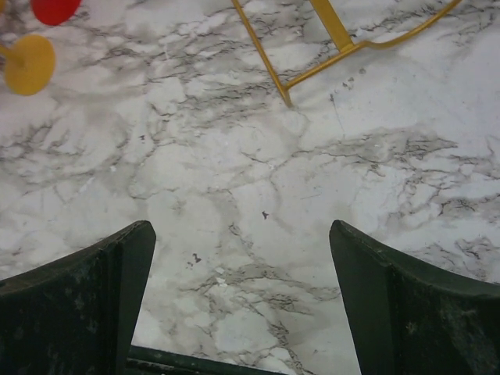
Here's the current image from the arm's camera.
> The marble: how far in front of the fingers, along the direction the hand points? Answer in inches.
Around 6.9 inches
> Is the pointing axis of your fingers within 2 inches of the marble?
No
